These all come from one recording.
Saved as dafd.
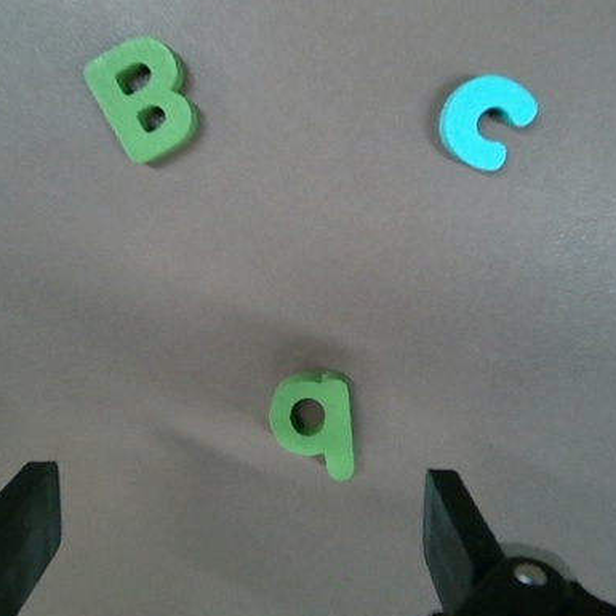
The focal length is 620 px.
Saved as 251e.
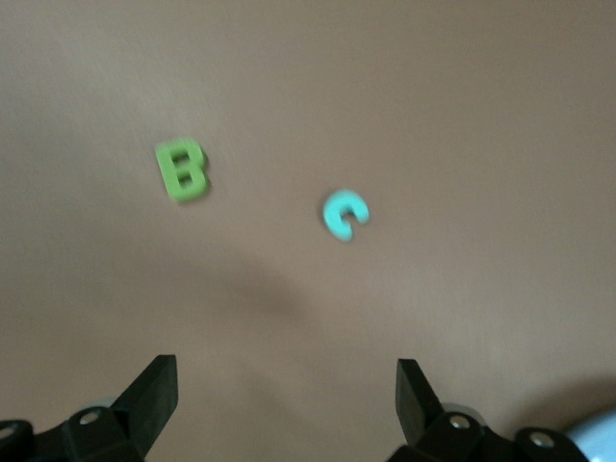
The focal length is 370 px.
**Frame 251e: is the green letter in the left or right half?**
Left.

